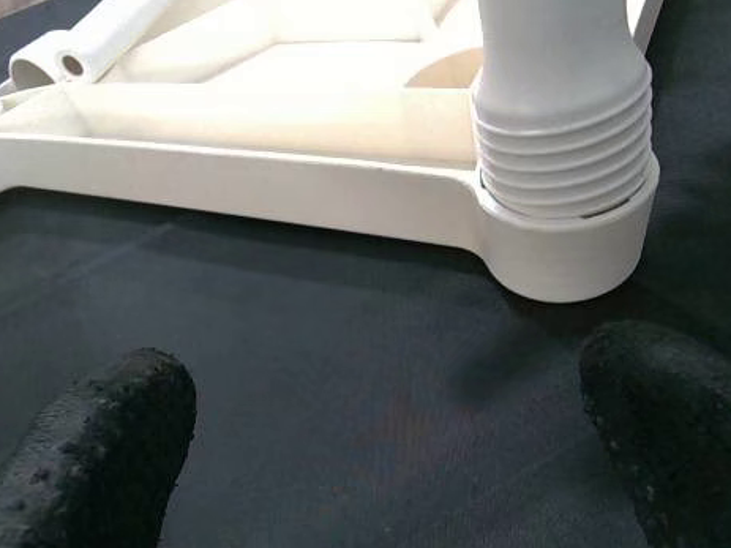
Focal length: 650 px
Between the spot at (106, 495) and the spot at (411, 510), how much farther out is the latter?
Around 81 millimetres.
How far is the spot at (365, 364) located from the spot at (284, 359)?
Around 27 millimetres.
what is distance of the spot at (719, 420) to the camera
Around 70 millimetres.
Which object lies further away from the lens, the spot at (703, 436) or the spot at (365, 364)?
The spot at (365, 364).
